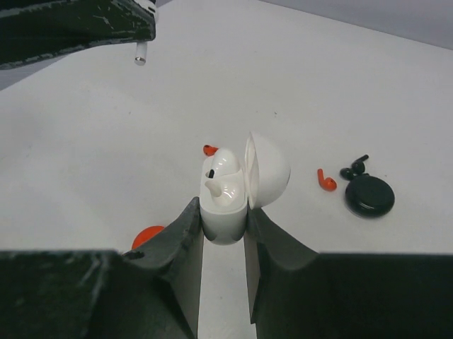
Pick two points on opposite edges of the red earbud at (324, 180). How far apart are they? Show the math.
Physical size ≈ 2.6 cm
Edges: (318, 175), (334, 189)
Apparent size = sqrt((334 - 318)^2 + (189 - 175)^2) = 21 px
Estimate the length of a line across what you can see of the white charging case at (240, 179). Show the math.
Physical size ≈ 4.5 cm
Edges: (202, 221), (273, 144)
Apparent size = sqrt((273 - 202)^2 + (221 - 144)^2) = 105 px
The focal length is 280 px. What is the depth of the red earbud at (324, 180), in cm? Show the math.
Distance from the camera = focal length * physical size / apparent size = 280 * 2.6 / 21 = 34.7 cm
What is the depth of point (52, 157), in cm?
41.2
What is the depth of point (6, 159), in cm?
42.3
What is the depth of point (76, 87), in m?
0.518
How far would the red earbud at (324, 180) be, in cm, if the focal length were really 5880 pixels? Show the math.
Distance from the camera = focal length * physical size / apparent size = 5880 * 2.6 / 21 = 728.0 cm
